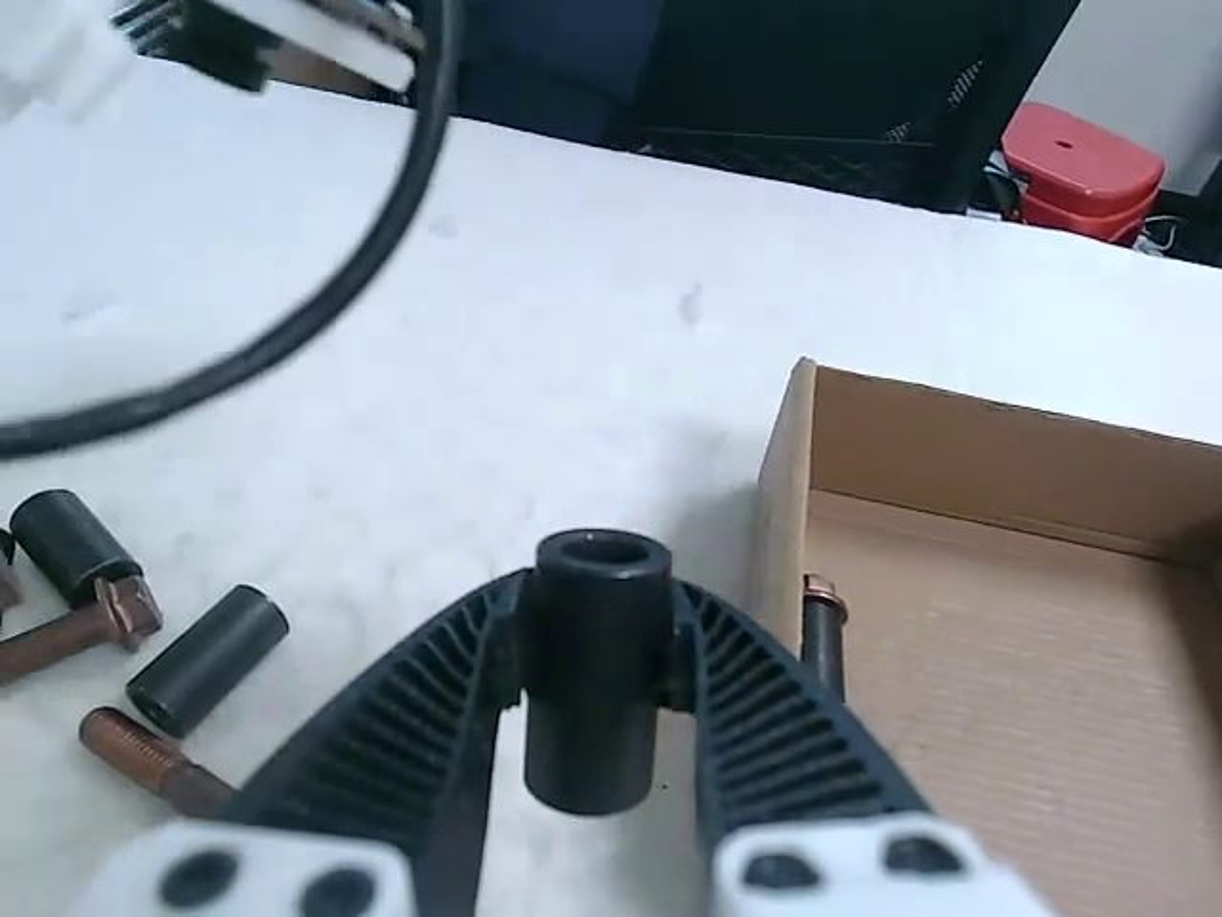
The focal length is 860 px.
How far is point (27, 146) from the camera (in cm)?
35.0
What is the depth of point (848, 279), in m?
0.353
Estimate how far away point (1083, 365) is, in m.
0.335
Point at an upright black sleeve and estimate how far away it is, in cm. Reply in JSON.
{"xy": [598, 669], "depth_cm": 11.8}
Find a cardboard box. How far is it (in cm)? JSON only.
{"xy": [993, 631], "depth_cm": 24.0}
